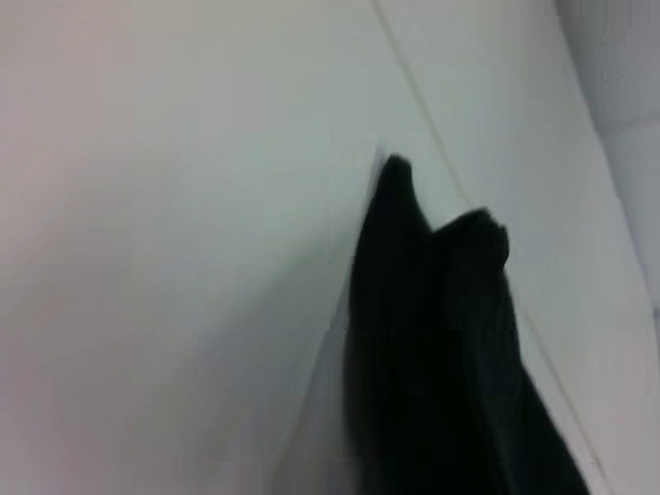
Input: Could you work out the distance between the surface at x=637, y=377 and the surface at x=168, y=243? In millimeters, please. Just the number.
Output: 828
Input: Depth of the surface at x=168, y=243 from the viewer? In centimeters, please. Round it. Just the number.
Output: 17
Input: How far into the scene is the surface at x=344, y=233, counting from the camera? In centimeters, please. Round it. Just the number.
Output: 26
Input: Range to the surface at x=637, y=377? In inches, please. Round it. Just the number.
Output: 33
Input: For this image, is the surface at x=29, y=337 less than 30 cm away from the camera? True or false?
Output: True
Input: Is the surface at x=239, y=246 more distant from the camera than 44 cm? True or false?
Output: False
